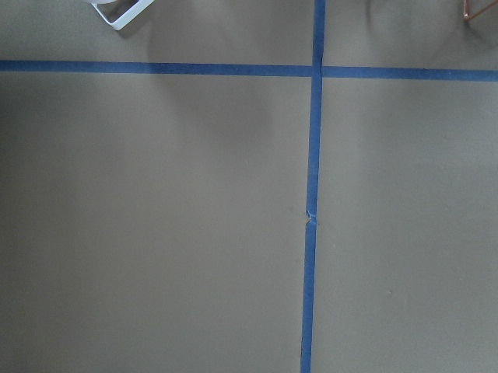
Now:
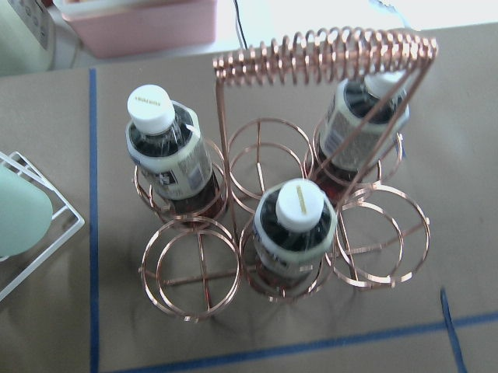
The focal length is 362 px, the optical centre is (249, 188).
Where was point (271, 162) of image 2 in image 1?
out of view
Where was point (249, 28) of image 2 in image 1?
out of view
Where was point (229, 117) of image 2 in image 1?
out of view
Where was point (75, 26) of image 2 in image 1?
out of view
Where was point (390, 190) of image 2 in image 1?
out of view
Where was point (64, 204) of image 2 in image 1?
out of view
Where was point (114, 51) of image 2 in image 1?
out of view
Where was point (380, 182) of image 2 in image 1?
out of view
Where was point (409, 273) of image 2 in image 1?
out of view
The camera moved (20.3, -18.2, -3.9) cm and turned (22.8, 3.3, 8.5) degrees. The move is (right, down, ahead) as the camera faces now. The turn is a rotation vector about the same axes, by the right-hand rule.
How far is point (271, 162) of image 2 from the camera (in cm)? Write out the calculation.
In image 1: out of view, so can't triangulate
Depth by eye ~ 47.3 cm
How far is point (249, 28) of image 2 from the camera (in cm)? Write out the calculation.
In image 1: out of view, so can't triangulate
Depth by eye ~ 66.4 cm
